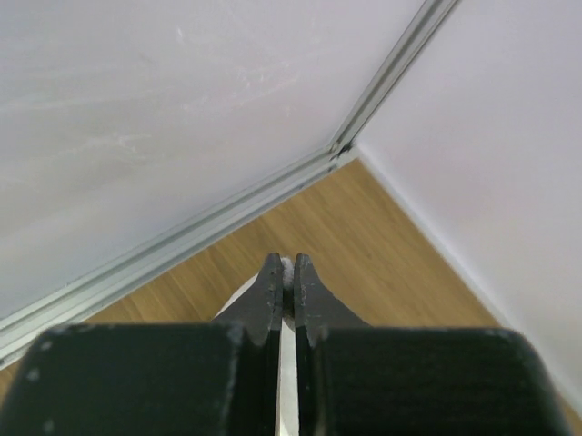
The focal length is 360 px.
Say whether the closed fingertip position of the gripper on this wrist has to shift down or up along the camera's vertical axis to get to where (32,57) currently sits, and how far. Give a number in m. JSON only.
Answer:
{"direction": "up", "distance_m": 0.106}

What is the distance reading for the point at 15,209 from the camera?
29.2cm

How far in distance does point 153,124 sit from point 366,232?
39.2cm

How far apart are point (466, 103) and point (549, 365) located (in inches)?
18.34

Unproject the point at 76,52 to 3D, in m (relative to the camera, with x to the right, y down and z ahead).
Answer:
(-0.131, -0.098, 0.215)

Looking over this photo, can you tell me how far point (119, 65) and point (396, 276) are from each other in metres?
0.487

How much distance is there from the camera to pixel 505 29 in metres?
0.426

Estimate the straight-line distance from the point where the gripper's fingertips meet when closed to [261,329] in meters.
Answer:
0.077

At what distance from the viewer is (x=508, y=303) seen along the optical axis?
60.0cm

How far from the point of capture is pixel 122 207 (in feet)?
1.293

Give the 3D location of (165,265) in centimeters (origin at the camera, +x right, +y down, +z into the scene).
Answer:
(-17.3, 7.0, 48.0)

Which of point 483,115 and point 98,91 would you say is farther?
point 483,115

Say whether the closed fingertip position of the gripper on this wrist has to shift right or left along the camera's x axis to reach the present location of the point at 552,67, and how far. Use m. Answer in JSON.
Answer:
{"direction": "right", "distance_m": 0.303}

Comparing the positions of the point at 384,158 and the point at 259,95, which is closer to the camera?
the point at 259,95

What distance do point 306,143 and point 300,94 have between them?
0.538 feet

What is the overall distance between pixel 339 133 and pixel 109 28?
0.499 m

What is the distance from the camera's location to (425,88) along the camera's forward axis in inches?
21.05

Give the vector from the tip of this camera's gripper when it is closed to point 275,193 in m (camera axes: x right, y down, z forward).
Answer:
(-0.027, -0.054, 0.456)

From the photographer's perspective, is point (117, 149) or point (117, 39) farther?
point (117, 149)

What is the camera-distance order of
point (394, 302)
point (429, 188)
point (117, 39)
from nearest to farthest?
point (117, 39) < point (394, 302) < point (429, 188)

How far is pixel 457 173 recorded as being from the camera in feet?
1.836

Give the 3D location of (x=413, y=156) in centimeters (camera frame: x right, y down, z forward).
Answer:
(20.6, -9.9, 60.7)

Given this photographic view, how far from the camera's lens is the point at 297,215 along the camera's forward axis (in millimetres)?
570

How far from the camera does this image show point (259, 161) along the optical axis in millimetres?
535

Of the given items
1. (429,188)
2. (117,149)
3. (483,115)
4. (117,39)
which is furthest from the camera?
(429,188)

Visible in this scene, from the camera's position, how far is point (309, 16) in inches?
12.95

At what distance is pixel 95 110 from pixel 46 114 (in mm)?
32
